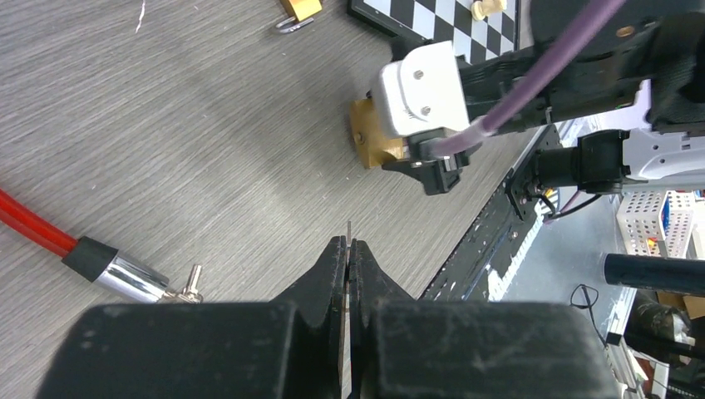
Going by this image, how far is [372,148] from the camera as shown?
34.8 centimetres

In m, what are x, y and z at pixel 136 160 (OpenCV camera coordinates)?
(-0.154, -0.029, 0.255)

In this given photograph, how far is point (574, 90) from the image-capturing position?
220 millimetres

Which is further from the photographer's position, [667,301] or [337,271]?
[667,301]

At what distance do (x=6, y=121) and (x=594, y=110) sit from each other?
37.2 cm

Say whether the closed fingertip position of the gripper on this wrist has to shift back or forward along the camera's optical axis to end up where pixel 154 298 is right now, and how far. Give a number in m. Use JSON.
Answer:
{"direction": "forward", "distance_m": 0.091}

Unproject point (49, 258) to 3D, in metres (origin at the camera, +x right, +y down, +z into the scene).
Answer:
(-0.191, 0.037, 0.224)

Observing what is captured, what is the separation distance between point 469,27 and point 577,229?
470 millimetres

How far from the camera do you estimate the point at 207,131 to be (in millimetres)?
285

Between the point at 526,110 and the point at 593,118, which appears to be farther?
the point at 593,118

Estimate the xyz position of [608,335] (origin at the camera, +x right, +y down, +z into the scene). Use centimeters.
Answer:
(56.1, 29.5, 77.7)

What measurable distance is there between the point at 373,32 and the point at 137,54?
0.786 ft

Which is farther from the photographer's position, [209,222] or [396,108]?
[209,222]

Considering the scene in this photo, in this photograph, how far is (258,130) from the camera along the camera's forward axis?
311mm

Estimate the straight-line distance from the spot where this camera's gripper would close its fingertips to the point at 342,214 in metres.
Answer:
0.213

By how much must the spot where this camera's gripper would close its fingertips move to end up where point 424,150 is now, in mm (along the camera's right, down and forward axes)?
(44, -47, 57)

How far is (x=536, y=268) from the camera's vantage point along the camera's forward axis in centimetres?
59.8

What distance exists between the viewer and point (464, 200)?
48.6 cm

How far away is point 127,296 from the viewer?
0.237 m

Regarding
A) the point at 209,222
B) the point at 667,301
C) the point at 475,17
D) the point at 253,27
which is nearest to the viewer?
the point at 209,222

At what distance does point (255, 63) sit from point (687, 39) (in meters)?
0.292

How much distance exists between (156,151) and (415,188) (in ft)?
0.904

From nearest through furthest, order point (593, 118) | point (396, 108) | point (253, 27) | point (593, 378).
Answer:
1. point (593, 378)
2. point (396, 108)
3. point (253, 27)
4. point (593, 118)

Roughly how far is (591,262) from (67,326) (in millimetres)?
849

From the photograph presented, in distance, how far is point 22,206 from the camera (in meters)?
0.210

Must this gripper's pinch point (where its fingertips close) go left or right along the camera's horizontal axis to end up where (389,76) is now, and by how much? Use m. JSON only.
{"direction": "right", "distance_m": 0.023}

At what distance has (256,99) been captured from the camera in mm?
311
